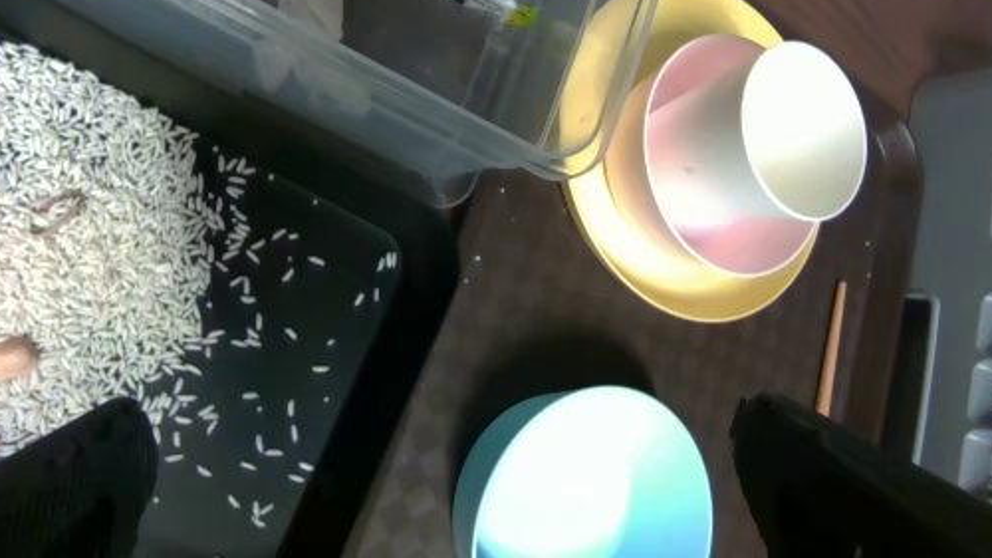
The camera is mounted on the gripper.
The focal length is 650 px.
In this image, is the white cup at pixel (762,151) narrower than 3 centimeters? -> No
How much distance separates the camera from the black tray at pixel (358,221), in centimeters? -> The black tray at pixel (358,221) has a depth from the camera of 28.5 centimeters.
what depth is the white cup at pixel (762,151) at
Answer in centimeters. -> Measured from the camera, the white cup at pixel (762,151) is 27.7 centimeters away.
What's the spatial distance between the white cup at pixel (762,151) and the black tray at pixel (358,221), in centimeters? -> The black tray at pixel (358,221) lies at a distance from the white cup at pixel (762,151) of about 17.8 centimeters.
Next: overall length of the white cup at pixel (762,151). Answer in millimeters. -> In real life, the white cup at pixel (762,151) is about 94 millimeters long.
